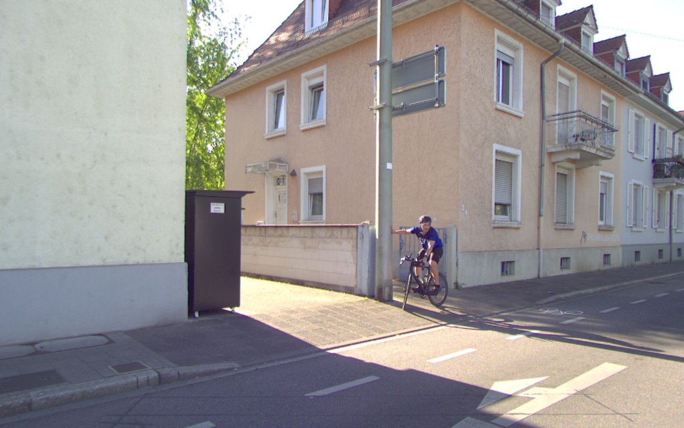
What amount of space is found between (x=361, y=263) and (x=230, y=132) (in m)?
12.5

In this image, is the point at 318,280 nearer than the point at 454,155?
Yes

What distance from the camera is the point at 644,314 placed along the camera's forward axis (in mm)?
9332

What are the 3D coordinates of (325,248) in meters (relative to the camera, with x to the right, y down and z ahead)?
(-0.41, 0.77, 10.93)

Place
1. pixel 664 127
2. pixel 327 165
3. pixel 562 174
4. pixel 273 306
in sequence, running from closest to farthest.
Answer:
pixel 273 306, pixel 327 165, pixel 562 174, pixel 664 127

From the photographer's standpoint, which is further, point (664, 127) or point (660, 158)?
point (664, 127)

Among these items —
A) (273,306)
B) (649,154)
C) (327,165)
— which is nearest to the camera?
(273,306)

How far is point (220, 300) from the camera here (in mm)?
7479

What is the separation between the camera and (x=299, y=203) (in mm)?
17034

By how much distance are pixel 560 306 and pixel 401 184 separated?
5237mm

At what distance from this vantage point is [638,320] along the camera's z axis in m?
8.67

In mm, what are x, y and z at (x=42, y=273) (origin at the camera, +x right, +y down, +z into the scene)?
(-3759, 711, 5603)

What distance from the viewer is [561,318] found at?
874 centimetres

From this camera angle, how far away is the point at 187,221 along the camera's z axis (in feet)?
24.5

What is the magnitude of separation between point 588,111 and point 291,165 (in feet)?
37.0

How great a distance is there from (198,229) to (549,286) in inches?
374

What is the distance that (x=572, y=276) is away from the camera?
50.3 feet

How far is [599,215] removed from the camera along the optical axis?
761 inches

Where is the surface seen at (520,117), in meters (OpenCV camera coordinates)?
(5.27, -2.75, 14.65)

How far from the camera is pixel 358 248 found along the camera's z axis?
1016cm

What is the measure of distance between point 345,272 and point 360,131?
5.87m

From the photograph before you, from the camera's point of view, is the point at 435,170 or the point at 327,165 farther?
the point at 327,165

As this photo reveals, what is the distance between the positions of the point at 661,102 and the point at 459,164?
16600mm
